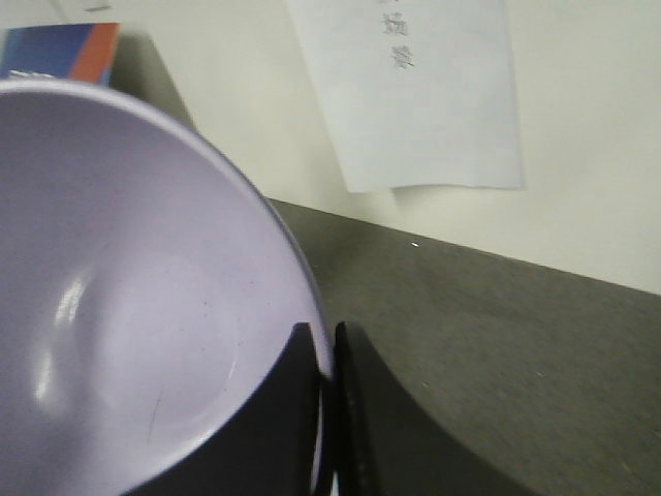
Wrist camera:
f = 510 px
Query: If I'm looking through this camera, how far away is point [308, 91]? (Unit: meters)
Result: 0.675 meters
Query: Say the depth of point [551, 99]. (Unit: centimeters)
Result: 47.2 centimeters
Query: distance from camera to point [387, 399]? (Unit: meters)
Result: 0.083 meters
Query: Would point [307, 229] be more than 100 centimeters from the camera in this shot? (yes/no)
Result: No
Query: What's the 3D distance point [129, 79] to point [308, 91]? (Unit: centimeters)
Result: 46.4 centimeters
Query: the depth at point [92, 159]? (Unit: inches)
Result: 5.4 inches
